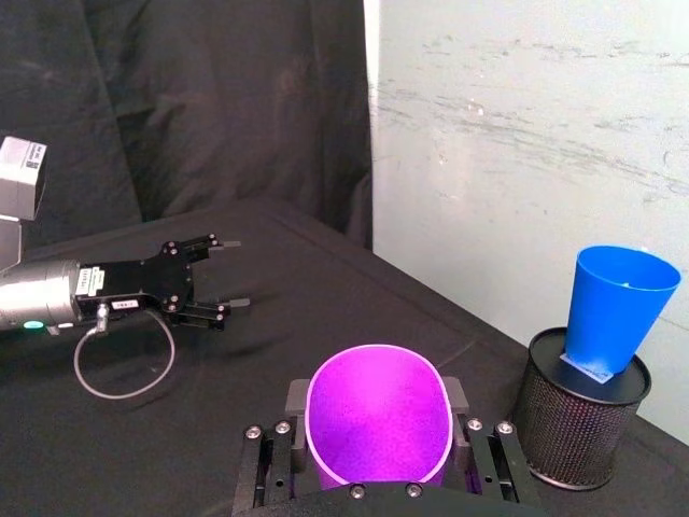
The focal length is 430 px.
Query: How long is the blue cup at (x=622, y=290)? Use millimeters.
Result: 93 millimeters
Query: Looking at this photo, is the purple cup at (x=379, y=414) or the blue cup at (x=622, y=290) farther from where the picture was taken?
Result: The blue cup
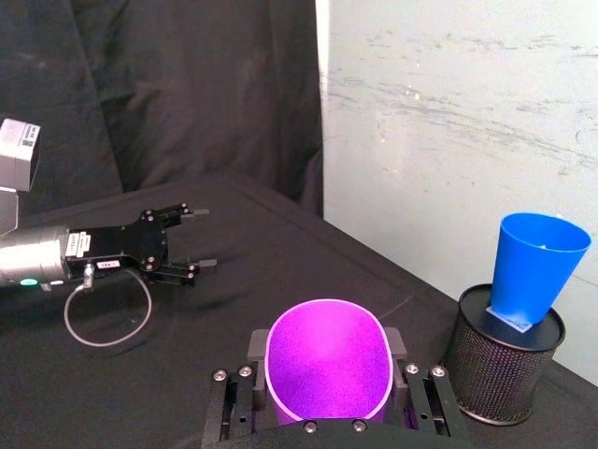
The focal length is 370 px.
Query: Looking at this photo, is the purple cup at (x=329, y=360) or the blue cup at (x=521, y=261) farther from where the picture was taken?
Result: The blue cup
